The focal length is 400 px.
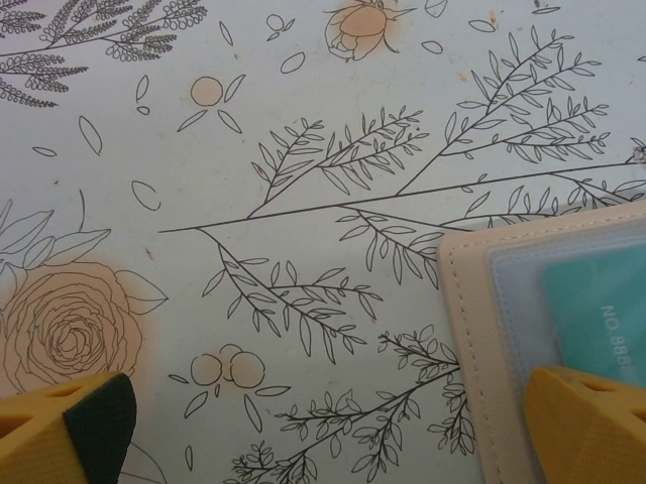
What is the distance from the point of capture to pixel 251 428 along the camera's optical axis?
100 mm

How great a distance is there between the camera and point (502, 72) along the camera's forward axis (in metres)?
0.11

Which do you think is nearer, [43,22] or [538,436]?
[538,436]

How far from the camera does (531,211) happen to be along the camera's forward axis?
105 mm

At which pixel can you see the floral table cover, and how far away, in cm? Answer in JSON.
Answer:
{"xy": [252, 150], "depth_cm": 11.0}

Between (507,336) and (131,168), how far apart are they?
110 millimetres

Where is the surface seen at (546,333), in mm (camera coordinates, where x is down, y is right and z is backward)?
(23, 58, -100)

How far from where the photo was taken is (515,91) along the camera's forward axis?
0.361ft

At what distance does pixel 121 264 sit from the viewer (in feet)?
0.35

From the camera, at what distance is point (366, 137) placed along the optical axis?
0.11m

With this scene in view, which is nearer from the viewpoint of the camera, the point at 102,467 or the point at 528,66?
the point at 102,467

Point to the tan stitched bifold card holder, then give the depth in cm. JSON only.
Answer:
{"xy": [474, 343], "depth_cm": 10.1}

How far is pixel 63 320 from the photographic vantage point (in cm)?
10.5

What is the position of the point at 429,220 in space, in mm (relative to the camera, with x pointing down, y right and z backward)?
(-6, 29, -106)

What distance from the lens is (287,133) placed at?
4.34 inches

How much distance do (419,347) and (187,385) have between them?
0.198ft

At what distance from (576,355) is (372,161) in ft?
0.23

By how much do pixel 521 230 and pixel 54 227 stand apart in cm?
12.7
